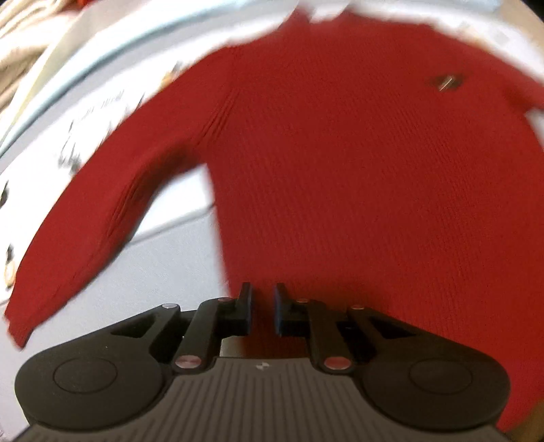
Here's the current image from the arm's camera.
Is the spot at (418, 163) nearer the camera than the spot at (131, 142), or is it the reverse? the spot at (418, 163)
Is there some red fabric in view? Yes, there is.
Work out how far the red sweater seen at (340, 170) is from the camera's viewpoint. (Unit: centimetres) 18.9 centimetres
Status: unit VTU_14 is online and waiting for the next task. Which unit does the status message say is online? The status message says unit VTU_14 is online.
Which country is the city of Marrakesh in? Marrakesh is in Morocco.
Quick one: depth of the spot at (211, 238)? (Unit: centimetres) 21.5 centimetres
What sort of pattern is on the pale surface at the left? Small dark printed marks
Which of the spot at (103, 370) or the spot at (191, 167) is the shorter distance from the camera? the spot at (103, 370)
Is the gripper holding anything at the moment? No, its dark fingers don't appear to be gripping anything.
